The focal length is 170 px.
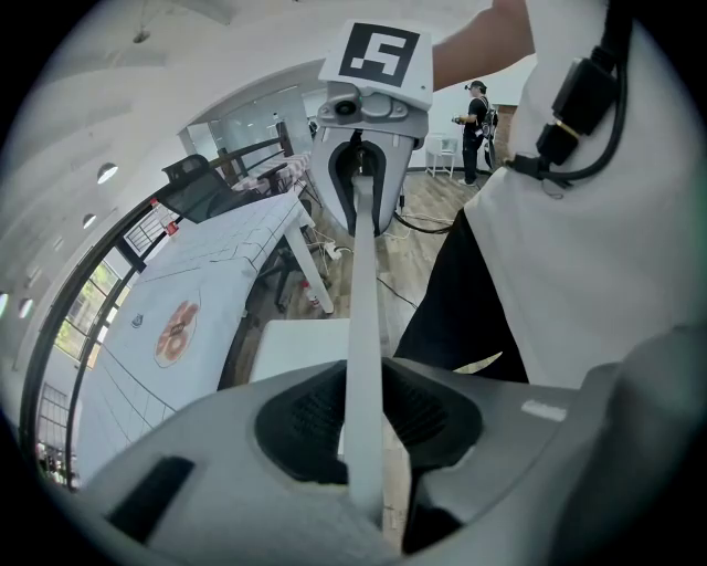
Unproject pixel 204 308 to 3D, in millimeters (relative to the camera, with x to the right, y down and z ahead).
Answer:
(-276, 51, 239)

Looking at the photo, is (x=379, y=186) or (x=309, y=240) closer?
(x=379, y=186)

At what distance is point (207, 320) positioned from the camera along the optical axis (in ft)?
0.729

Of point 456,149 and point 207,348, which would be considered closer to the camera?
point 207,348

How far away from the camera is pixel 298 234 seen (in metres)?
0.667

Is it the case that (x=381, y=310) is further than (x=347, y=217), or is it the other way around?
(x=381, y=310)

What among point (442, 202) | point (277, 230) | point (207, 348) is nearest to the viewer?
point (207, 348)

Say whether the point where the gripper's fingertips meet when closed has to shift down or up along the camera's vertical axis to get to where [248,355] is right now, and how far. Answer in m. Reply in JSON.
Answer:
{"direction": "down", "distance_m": 0.440}

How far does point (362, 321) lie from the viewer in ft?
0.344

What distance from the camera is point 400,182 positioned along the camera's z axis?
0.145 meters

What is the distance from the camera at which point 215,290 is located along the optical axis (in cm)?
26.6

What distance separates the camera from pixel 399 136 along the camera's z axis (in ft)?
0.437

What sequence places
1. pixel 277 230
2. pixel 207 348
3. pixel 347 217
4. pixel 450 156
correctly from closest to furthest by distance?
1. pixel 347 217
2. pixel 207 348
3. pixel 277 230
4. pixel 450 156

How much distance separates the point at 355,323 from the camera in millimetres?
104

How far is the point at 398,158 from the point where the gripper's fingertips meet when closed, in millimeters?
176

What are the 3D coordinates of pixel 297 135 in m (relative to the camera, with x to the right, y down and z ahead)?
(-1.088, -2.648, 2.375)

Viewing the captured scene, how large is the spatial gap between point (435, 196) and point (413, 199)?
1.133 feet

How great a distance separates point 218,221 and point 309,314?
0.767m

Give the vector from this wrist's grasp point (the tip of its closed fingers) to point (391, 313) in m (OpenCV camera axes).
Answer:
(0.205, 0.151, 0.912)

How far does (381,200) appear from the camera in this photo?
152mm

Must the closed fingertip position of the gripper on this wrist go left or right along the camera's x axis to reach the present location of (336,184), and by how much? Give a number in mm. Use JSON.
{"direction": "left", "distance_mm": 30}

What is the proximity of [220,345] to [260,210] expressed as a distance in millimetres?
446

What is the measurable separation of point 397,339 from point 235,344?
43.08 inches

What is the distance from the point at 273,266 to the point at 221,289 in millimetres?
1094

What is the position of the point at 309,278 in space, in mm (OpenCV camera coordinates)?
(-242, -14, 830)

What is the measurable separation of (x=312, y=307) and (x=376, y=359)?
109.9 cm

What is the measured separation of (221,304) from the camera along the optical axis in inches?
9.54
